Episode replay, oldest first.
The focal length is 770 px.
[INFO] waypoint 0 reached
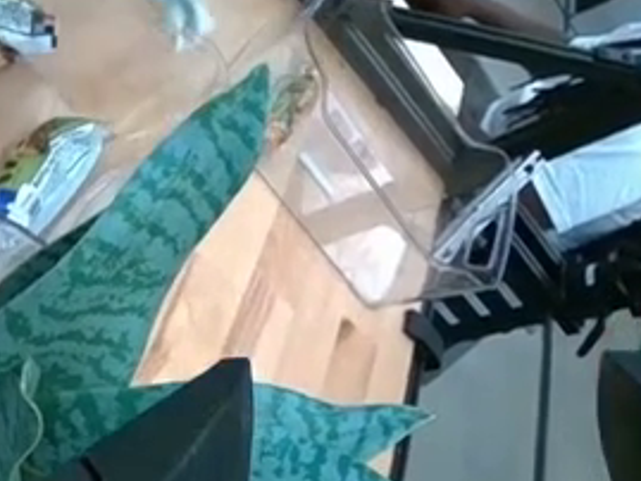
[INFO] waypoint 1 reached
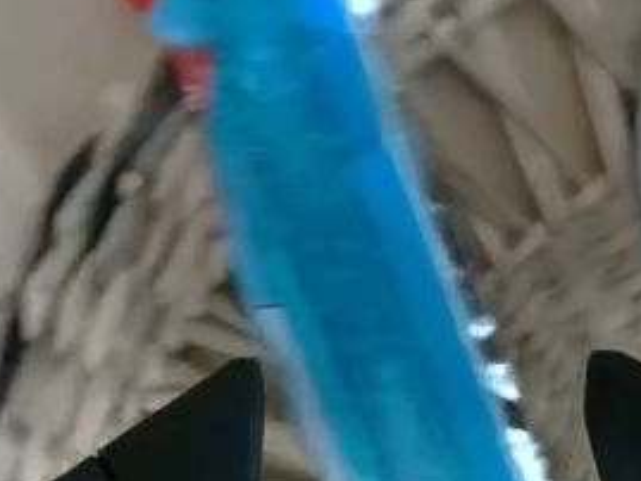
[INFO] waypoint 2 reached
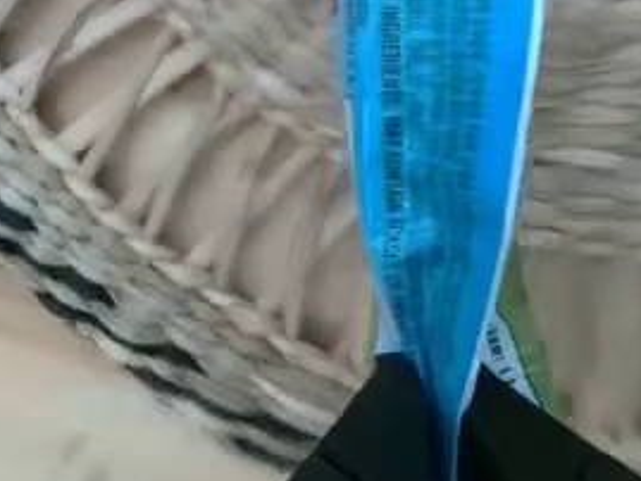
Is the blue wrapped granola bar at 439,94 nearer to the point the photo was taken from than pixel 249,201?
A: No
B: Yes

B: Yes

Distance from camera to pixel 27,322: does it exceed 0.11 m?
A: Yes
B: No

A: Yes

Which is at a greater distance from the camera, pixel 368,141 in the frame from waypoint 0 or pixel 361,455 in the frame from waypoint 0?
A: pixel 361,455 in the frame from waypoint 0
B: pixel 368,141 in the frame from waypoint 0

B: pixel 368,141 in the frame from waypoint 0

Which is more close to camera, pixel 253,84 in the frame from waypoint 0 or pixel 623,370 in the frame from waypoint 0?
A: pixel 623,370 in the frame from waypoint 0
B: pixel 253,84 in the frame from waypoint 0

A: pixel 623,370 in the frame from waypoint 0

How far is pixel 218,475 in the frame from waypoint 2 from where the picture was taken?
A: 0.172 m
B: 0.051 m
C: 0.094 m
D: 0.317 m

A: 0.172 m

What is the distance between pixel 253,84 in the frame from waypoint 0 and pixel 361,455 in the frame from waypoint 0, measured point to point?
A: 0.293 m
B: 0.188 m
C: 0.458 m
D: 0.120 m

D: 0.120 m

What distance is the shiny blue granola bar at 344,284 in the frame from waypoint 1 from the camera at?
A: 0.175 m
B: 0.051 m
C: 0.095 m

C: 0.095 m

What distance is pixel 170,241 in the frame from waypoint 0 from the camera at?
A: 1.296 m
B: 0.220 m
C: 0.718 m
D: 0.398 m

B: 0.220 m

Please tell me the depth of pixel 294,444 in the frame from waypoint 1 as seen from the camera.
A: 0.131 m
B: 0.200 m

A: 0.131 m

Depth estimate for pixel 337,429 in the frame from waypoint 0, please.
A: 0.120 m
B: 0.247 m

B: 0.247 m

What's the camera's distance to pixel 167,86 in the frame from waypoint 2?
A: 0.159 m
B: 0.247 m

A: 0.159 m

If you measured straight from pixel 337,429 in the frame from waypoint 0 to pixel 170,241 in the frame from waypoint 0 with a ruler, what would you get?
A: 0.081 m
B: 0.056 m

A: 0.081 m

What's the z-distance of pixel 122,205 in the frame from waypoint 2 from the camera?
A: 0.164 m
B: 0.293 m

A: 0.164 m

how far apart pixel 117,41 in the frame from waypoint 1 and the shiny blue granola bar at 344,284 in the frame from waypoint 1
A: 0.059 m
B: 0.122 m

A: 0.059 m

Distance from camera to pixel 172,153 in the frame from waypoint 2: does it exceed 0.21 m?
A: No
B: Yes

A: No

